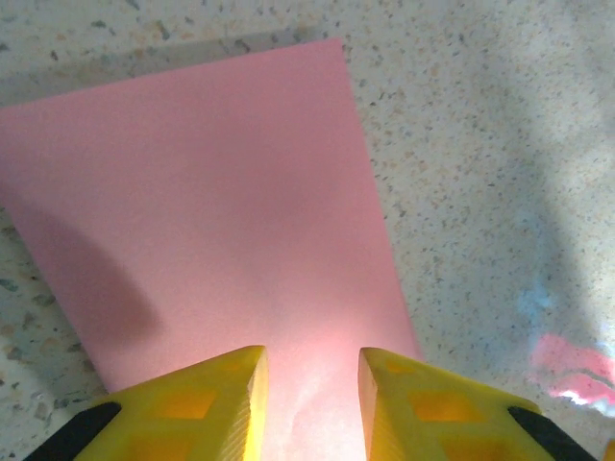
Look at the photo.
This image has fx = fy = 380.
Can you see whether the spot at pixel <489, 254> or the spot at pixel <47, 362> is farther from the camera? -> the spot at pixel <489, 254>
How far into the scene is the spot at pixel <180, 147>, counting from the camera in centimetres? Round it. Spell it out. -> ten centimetres
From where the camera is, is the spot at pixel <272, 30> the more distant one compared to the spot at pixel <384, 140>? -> no
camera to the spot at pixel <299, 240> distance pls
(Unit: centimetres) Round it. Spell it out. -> twelve centimetres
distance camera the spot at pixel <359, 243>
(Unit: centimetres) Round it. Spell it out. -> thirteen centimetres
